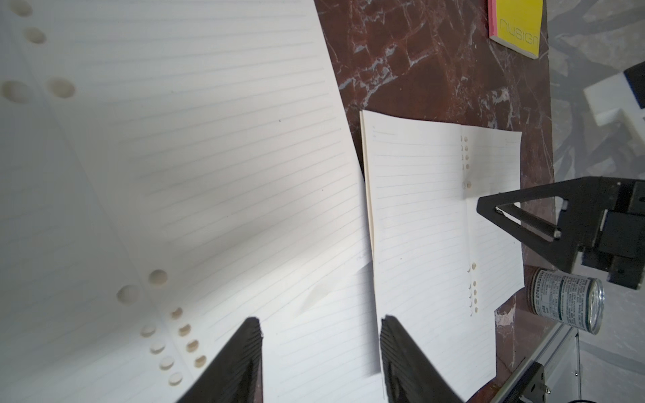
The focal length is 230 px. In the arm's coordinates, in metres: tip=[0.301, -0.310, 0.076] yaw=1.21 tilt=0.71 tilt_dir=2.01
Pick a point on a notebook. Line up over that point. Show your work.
Notebook: pixel (448, 266)
Where the gripper would land: (273, 286)
Offset right in the picture ≈ 0.193 m
Offset up in the picture ≈ -0.013 m, ignoring height (the point only appears above the landing spot because of the viewpoint)
Picture right, in the arm's axes = (cos(yaw), sin(yaw)) = (cos(1.21), sin(1.21)) = (0.353, 0.936)
Picture up, in the arm's axes = (-sin(yaw), cos(yaw)) = (-0.936, 0.353)
Move = offset right · picture right + offset up · picture up = 0.193 · (0.353, 0.936) + (-0.013) · (-0.936, 0.353) = (0.080, 0.176) m
Goal = tip + move = (0.301, -0.310) + (0.080, 0.176) = (0.381, -0.134) m
Distance to move = √(0.080² + 0.176²) = 0.193 m
Lined up already (within 0.02 m)? 0.193 ≥ 0.02, so no
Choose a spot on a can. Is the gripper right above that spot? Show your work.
Can: pixel (565, 297)
Where the gripper would land: (273, 286)
Offset right in the picture ≈ 0.427 m
Offset up in the picture ≈ -0.079 m
Picture right, in the arm's axes = (cos(yaw), sin(yaw)) = (cos(1.21), sin(1.21)) = (0.353, 0.936)
Picture up, in the arm's axes = (-sin(yaw), cos(yaw)) = (-0.936, 0.353)
Move = offset right · picture right + offset up · picture up = 0.427 · (0.353, 0.936) + (-0.079) · (-0.936, 0.353) = (0.225, 0.372) m
Goal = tip + move = (0.301, -0.310) + (0.225, 0.372) = (0.526, 0.062) m
Distance to move = √(0.225² + 0.372²) = 0.435 m
Lined up (within 0.02 m)? 0.435 ≥ 0.02, so no
